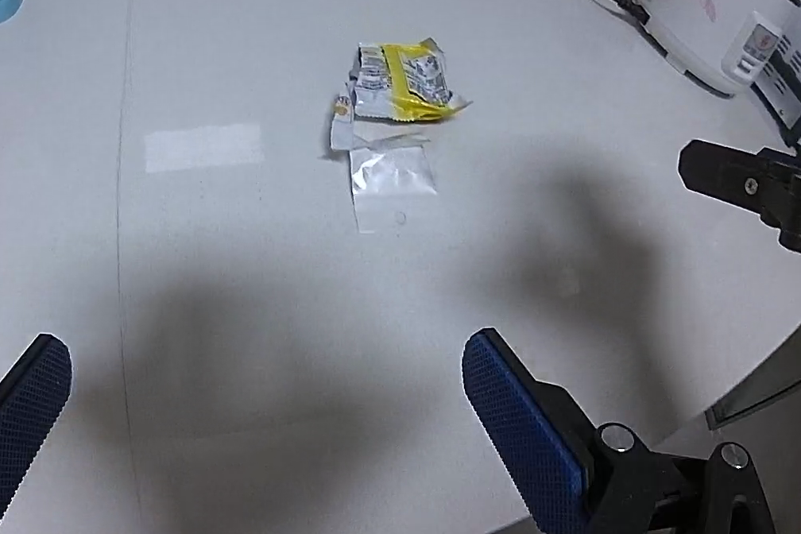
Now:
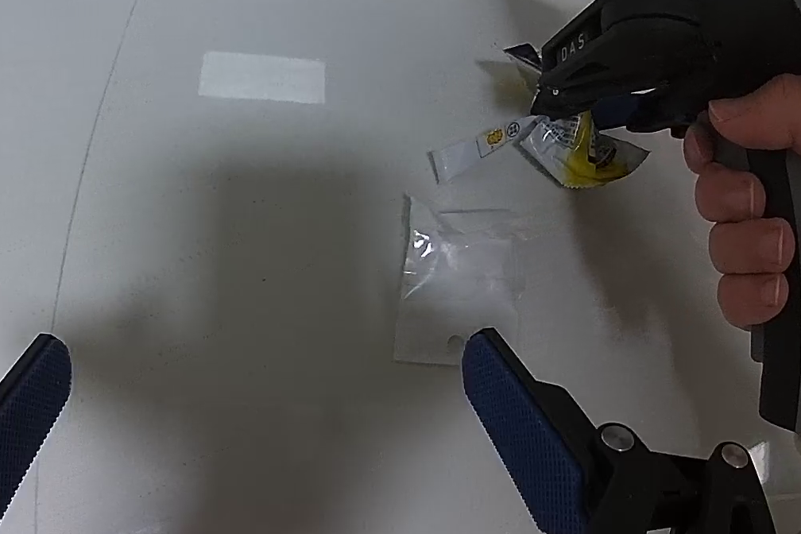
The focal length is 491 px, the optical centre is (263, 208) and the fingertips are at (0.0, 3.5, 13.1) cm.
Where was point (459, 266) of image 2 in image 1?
[388, 167]
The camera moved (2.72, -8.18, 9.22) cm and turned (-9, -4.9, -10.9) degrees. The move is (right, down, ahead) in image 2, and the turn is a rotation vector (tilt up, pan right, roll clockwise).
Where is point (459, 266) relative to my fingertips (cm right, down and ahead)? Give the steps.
Same point in image 1: (388, 167)
Lens distortion: small
Corrected for the turn = (388, 167) rotated by (9, 4.9, 10.9) degrees = (450, 116)
Disparity in y = 116 - 266 = -150 px
Pixels from centre = 116 - 208 = -92 px
Depth = (focal length × move down - pixels from centre × move ahead) / disparity = (491 × (-8.18) - (-92) × 9.22) / (-150) = (-4016.38 - (-848.24)) / (-150) = -3168.14 / (-150) = 21.1 cm
Right of the camera ≈ 9.0 cm
Down from the camera ≈ 2.7 cm
Offset = (right, down, depth) - fingertips = (9.0, 2.7, 21.1) - (0.0, 3.5, 13.1) = (9.0, -0.8, 8.0) cm
Would closing now pinch that exact spot? no
